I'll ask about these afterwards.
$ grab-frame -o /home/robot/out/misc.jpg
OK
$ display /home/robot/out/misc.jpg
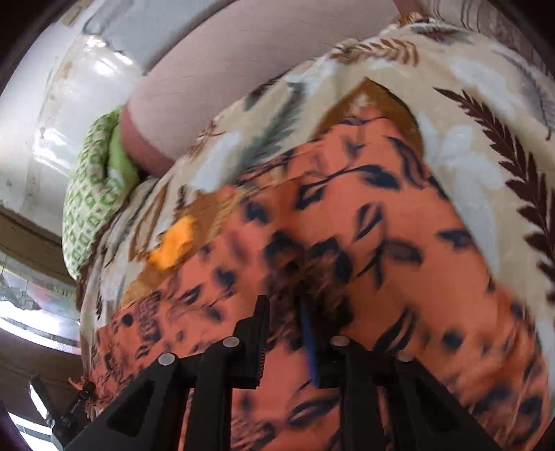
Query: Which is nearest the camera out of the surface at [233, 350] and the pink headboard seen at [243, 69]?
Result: Pretty sure it's the surface at [233, 350].
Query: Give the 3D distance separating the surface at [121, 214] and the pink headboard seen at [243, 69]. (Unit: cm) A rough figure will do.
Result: Roughly 44 cm.
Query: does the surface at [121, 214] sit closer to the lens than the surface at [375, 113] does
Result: no
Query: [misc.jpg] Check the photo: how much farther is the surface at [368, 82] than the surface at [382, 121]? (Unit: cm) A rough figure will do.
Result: It's 5 cm deeper.
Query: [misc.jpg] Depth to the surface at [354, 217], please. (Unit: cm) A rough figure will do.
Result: It's 13 cm away.
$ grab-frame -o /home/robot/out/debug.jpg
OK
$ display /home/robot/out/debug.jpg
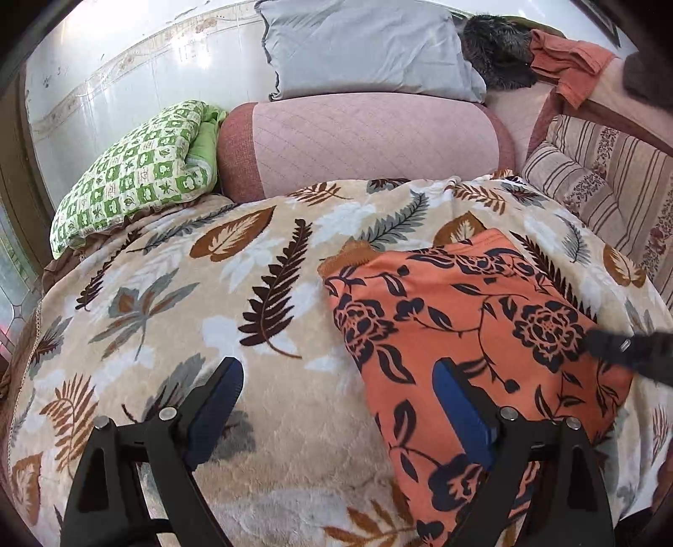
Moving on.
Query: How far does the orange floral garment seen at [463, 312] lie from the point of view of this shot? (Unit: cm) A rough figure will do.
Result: 18 cm from the camera.
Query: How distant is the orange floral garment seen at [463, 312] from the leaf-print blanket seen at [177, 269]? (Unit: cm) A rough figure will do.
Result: I'd say 37 cm.
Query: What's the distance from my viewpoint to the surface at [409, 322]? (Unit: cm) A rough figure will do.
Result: Looks like 18 cm.
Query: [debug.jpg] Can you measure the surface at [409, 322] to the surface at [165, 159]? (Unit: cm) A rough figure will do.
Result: Roughly 51 cm.
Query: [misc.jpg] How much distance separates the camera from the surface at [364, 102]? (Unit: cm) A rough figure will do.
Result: Close to 19 cm.
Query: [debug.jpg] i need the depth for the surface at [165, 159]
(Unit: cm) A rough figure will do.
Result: It's 37 cm away.
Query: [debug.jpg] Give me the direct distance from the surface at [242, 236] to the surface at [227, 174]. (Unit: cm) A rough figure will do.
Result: 23 cm or so.
